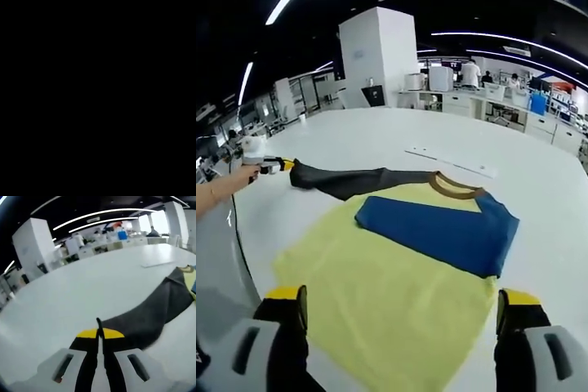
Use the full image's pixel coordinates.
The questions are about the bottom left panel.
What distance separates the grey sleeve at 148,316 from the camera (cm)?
16.0 centimeters
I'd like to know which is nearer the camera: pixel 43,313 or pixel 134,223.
pixel 43,313
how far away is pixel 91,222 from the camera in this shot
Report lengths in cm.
478.1 centimeters
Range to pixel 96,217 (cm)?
435.5 centimeters
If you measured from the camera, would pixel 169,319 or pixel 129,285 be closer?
pixel 169,319
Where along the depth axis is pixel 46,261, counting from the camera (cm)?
199.9 centimeters
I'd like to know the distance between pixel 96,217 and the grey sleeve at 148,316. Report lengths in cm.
683.2 centimeters
